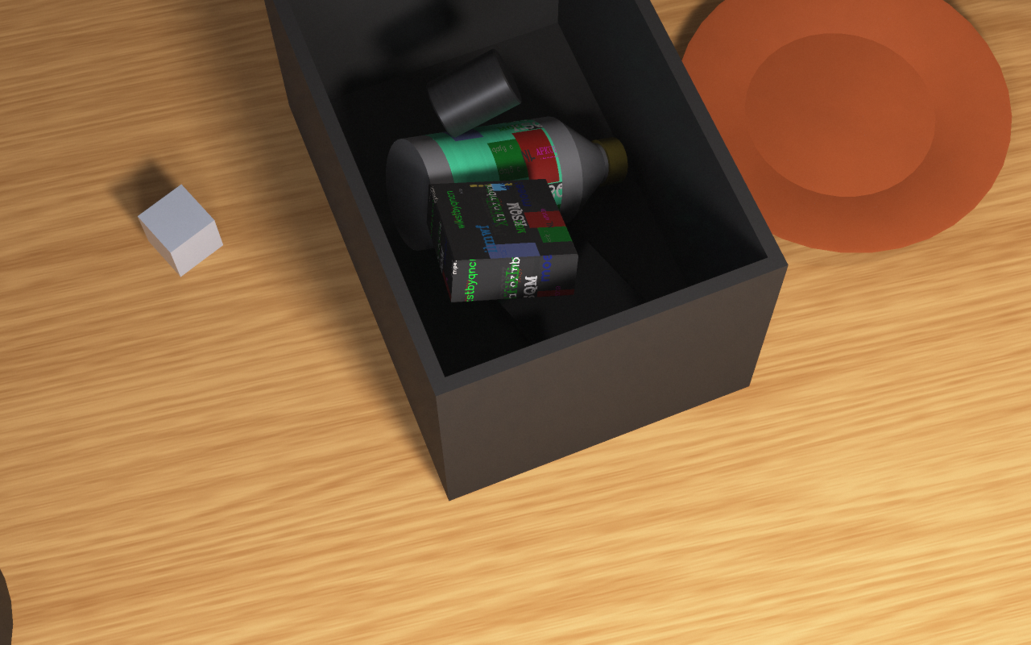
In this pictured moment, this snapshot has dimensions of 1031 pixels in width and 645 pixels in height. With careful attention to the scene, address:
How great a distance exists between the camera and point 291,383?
1.053 meters

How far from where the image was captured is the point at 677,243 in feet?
3.488

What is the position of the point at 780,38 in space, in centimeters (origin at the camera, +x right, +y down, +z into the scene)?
(18.0, -19.3, 115.0)

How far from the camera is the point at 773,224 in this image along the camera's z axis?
108.1 centimetres

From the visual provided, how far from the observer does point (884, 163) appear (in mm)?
1112

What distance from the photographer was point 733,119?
1122mm

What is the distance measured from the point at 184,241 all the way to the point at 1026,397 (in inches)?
20.97

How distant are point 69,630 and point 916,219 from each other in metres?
0.581

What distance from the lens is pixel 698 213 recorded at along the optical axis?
3.262 ft

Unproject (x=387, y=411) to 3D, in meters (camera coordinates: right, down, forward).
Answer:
(-0.079, 0.055, 1.045)

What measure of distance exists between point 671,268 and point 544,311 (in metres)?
0.089

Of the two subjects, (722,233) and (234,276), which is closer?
(722,233)

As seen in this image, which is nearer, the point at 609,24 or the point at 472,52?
the point at 609,24

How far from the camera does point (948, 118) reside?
112.3 centimetres

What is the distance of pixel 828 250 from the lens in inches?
42.21

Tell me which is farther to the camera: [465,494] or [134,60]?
[134,60]

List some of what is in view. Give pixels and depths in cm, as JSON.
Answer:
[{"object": "bottle", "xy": [497, 161], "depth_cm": 101.1}, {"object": "box", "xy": [500, 240], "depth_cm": 93.8}]

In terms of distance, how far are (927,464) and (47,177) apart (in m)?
0.594
